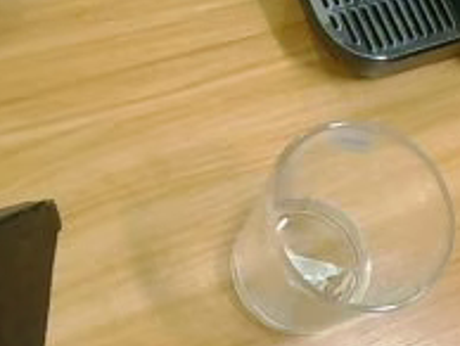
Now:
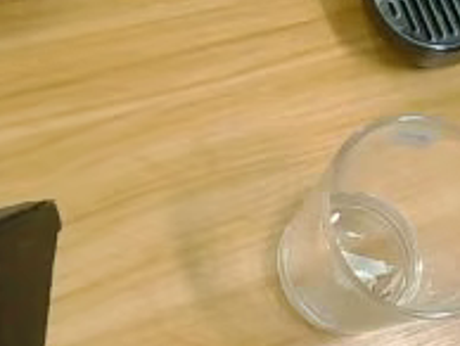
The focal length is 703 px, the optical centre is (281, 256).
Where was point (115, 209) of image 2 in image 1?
[69, 221]
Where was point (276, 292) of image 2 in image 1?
[230, 296]
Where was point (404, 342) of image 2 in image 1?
[355, 340]
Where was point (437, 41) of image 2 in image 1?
[378, 52]
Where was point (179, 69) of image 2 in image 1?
[129, 84]
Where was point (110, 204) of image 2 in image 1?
[64, 216]
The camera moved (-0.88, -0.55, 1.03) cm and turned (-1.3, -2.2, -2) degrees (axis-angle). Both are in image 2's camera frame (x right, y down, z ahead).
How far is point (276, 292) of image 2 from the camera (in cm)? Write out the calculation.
In image 1: (230, 296)
Lens distortion: small
Corrected for the turn = (230, 296) rotated by (1.3, 2.2, 2) degrees = (256, 279)
Disparity in x = 256 - 276 = -20 px
Pixels from centre = 256 - 281 = -25 px
Depth = (focal length × move right - pixels from centre × move ahead) / disparity = (703 × (-0.88) - (-25) × 1.03) / (-20) = (-618.64 - (-25.75)) / (-20) = -592.89 / (-20) = 29.6 cm
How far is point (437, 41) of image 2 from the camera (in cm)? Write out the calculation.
In image 1: (378, 52)
Lens distortion: small
Corrected for the turn = (378, 52) rotated by (1.3, 2.2, 2) degrees = (414, 37)
Disparity in x = 414 - 437 = -23 px
Pixels from centre = 414 - 281 = 133 px
Depth = (focal length × move right - pixels from centre × move ahead) / disparity = (703 × (-0.88) - 133 × 1.03) / (-23) = (-618.64 - 136.99) / (-23) = -755.63 / (-23) = 32.9 cm
